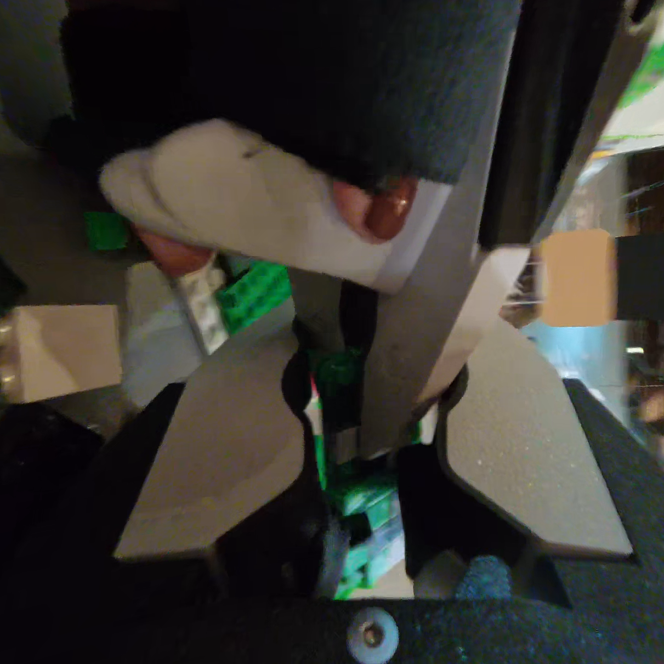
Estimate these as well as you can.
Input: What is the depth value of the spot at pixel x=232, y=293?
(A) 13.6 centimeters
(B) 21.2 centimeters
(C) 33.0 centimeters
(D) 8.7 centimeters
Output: (A)
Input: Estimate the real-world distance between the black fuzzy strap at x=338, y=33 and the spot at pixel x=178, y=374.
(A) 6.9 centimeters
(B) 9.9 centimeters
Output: (B)
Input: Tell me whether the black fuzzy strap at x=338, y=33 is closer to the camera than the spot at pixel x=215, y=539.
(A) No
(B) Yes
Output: (B)
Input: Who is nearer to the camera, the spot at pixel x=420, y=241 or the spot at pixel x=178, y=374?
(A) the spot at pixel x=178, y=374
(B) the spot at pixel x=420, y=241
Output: (B)
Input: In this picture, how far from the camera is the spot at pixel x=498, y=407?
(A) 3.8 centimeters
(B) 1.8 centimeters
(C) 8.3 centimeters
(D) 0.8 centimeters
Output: (C)
